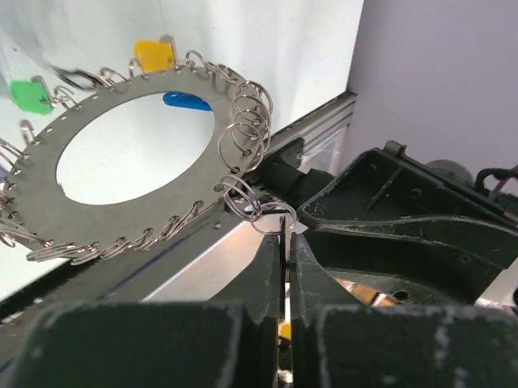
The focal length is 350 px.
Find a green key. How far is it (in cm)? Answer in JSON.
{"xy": [28, 92], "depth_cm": 26.5}
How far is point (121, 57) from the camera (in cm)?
31.5
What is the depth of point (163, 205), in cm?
15.2
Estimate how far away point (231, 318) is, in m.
0.035
